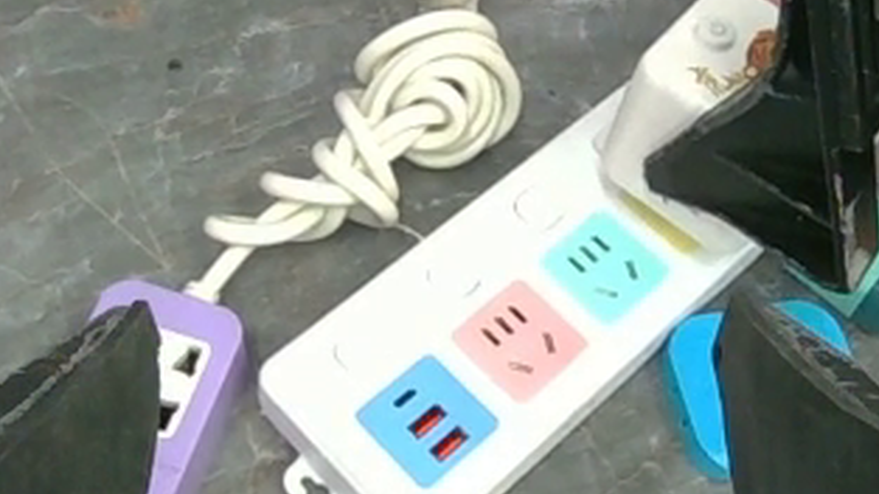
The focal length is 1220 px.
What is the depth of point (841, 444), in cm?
10.4
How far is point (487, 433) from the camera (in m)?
0.38
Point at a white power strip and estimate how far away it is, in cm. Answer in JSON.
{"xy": [476, 349], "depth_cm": 39.7}
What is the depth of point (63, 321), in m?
0.42
